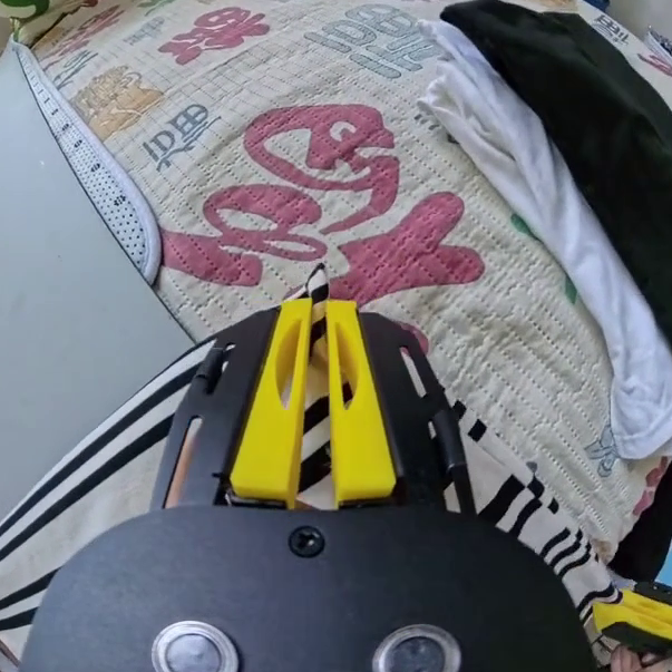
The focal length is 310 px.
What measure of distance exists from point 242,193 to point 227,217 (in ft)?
0.08

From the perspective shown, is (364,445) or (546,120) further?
(546,120)

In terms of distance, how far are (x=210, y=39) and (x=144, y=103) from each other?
0.14m

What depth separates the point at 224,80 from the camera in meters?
0.25

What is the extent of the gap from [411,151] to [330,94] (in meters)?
0.10

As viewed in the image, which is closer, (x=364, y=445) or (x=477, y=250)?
(x=364, y=445)

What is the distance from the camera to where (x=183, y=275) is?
0.677 feet

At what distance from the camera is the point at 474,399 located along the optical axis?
0.20 metres

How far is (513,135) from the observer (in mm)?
187

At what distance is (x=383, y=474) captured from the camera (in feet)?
0.23

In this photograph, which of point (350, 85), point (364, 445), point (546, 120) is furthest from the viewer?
point (350, 85)

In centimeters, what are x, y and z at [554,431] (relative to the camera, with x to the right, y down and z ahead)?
(16.2, 7.5, 19.8)

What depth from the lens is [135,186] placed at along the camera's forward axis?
22.0 centimetres

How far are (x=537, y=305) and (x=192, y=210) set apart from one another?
0.930 feet

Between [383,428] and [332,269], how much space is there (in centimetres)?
15.3

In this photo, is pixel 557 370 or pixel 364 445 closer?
pixel 364 445

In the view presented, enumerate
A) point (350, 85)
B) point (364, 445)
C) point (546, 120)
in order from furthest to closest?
point (350, 85), point (546, 120), point (364, 445)

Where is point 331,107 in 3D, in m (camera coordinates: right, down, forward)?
(-0.001, -0.209, 0.239)

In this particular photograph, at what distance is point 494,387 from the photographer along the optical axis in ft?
0.66

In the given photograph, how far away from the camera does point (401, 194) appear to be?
8.85 inches

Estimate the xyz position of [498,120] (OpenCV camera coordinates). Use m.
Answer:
(0.130, -0.159, 0.185)

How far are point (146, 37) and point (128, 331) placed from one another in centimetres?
47.3

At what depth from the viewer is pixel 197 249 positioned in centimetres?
21.4
